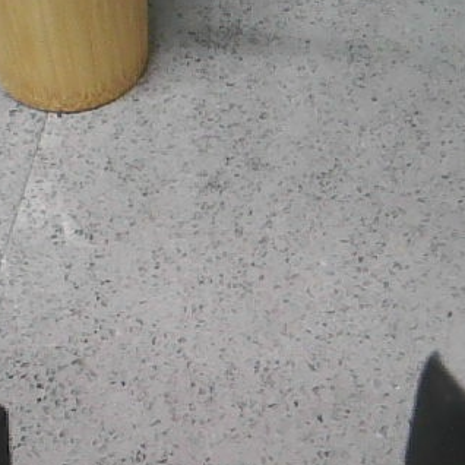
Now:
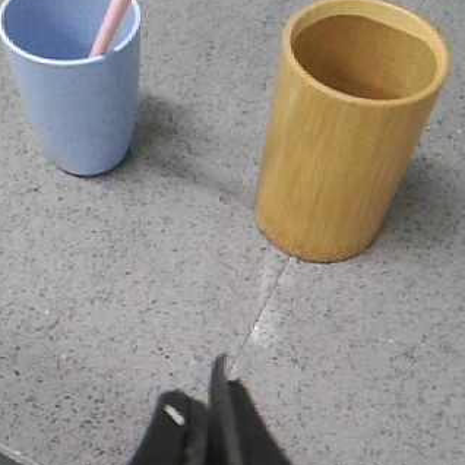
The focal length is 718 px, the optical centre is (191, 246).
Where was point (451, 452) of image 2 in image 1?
[285, 279]
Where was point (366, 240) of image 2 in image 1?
[134, 67]
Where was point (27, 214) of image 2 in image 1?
out of view
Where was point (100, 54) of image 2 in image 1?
out of view
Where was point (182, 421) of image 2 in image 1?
on the gripper
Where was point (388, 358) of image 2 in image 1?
[191, 196]
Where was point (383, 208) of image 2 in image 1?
[136, 14]
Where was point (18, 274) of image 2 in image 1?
out of view
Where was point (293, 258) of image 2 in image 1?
[52, 113]
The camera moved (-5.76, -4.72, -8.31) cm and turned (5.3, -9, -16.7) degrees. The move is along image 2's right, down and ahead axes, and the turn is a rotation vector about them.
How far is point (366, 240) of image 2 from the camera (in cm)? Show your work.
Same point in image 1: (134, 67)
Lens distortion: small
Corrected for the turn = (134, 67) rotated by (-5.3, 9, 16.7) degrees = (289, 142)
Parallax in y = 142 - 240 = -98 px
Pixels from centre = 142 - 246 = -104 px
Depth = (focal length * move down - pixels from centre * move ahead) / parallax = (718 * (-4.72) - (-104) * (-8.31)) / (-98) = (-3388.96 - 864.24) / (-98) = -4253.2 / (-98) = 43.4 cm
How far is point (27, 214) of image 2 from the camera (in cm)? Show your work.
Same point in image 1: out of view, so can't triangulate
Estimated depth: about 45.1 cm
